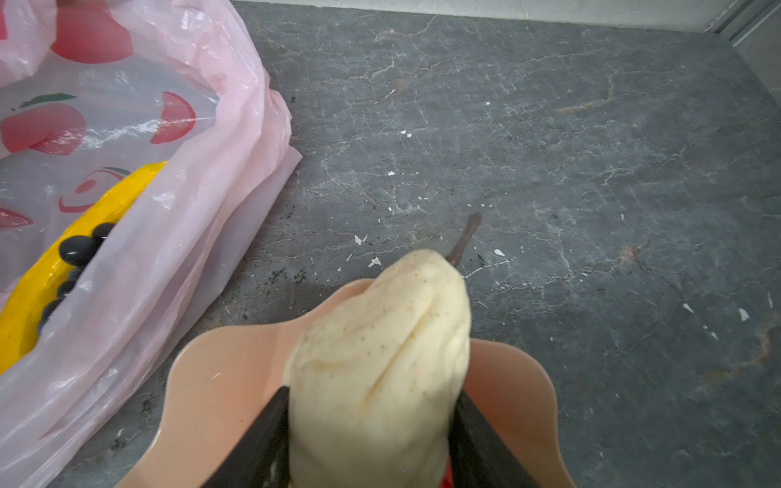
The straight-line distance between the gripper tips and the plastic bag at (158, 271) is 137 millimeters.
